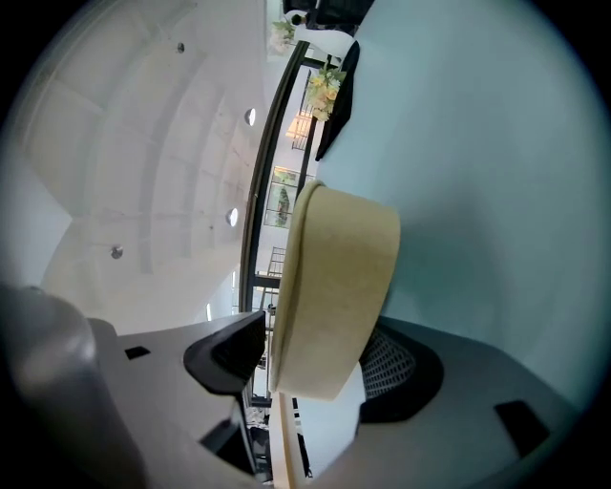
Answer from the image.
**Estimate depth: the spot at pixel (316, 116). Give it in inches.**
16.6

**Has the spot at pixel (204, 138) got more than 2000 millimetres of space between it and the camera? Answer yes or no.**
yes

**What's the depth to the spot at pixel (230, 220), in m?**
4.109

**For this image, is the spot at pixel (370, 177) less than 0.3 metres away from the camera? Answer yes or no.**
yes

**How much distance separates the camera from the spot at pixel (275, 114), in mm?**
594

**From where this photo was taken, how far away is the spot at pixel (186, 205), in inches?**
133.2

